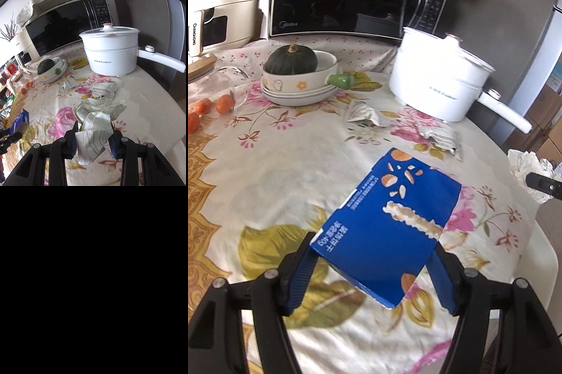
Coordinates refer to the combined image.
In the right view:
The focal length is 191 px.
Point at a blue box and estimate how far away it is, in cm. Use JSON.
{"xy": [390, 222], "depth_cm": 10.2}
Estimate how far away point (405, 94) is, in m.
0.380
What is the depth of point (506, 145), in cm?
53.2
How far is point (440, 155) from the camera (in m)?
0.327
